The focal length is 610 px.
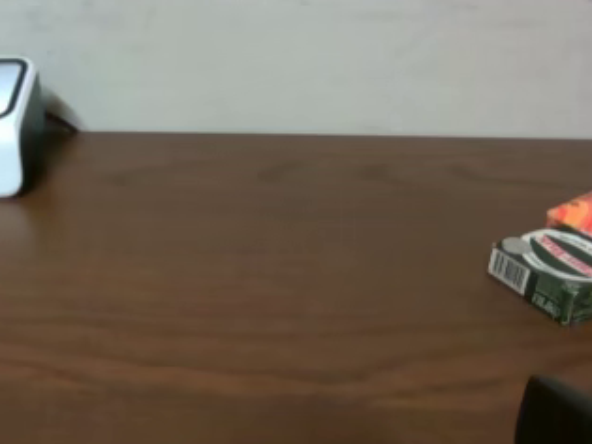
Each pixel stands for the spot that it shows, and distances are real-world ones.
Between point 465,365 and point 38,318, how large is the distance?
25.3 centimetres

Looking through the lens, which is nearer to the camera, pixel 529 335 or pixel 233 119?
pixel 529 335

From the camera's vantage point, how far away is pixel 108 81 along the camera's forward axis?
0.583m

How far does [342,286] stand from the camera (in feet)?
1.350

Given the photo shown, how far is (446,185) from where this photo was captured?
0.545 meters

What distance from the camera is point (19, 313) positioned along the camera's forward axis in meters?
0.364

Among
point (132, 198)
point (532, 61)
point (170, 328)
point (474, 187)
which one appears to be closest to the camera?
point (170, 328)

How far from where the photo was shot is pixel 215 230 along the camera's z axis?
461 mm

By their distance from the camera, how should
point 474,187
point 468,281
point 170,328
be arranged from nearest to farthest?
point 170,328, point 468,281, point 474,187

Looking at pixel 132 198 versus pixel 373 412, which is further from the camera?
pixel 132 198

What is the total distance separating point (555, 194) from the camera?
0.540 meters

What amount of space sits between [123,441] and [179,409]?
0.034 meters

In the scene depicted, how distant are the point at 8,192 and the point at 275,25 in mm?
282

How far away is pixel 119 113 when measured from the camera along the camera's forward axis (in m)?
0.601

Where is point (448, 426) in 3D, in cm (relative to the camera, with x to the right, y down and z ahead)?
(7.4, 10.1, 31.9)

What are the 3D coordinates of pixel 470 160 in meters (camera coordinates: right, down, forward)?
(0.155, -0.056, 0.588)

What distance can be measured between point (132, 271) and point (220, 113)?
0.246m

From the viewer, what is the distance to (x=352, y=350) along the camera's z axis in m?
0.360

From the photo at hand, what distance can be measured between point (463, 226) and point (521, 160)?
0.142m

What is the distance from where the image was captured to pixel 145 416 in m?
0.306

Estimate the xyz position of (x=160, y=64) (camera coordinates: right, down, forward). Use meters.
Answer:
(-0.131, -0.152, 0.577)

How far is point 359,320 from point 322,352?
39mm

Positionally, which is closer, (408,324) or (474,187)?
(408,324)
